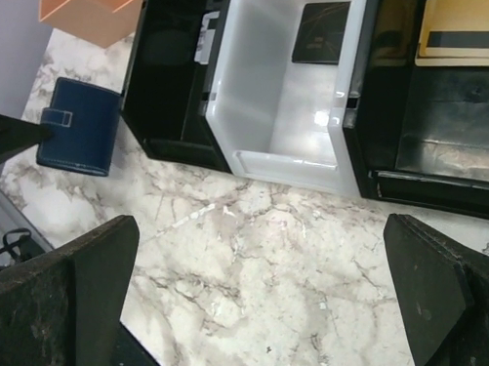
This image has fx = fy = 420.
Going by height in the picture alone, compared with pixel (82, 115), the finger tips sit lower.
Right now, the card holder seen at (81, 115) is 39.9 cm from the gripper tips.
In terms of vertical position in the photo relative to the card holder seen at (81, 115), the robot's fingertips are further down.
